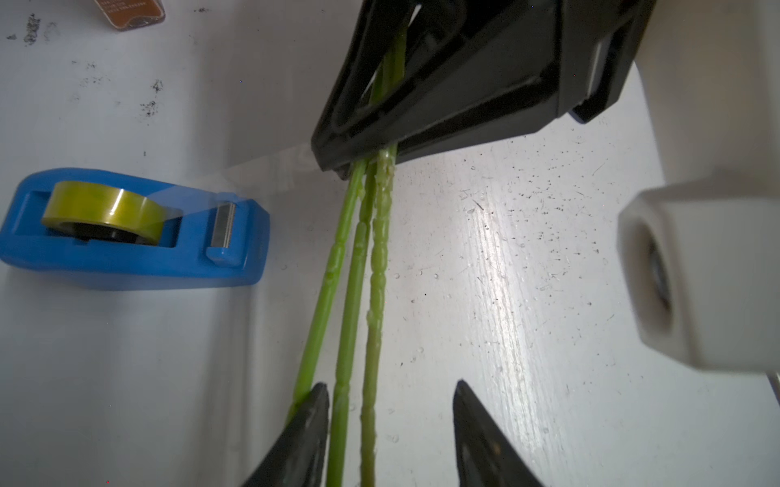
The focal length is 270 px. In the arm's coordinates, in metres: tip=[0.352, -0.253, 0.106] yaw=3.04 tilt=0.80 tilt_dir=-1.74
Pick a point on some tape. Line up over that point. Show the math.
Tape: pixel (101, 208)
Going straight down, the gripper lands at: (378, 366)
Gap right in the image: about -0.139 m
Gap up in the image: about 0.074 m
Image right, in the arm's axes = (cos(yaw), sin(yaw)) = (cos(3.04), sin(3.04)) = (-0.995, 0.101)
Image up, in the arm's axes = (-sin(yaw), cos(yaw)) = (-0.101, -0.995)
Move = gap right * image right + gap up * image up = -0.139 * (-0.995, 0.101) + 0.074 * (-0.101, -0.995) = (0.131, -0.088) m
Target = tip + move = (0.352, -0.253) + (0.131, -0.088) = (0.483, -0.341) m
Distance to move = sqrt(0.131^2 + (-0.088)^2) = 0.158 m
Lined up before moving (within 0.02 m)? 0.158 >= 0.02, so no
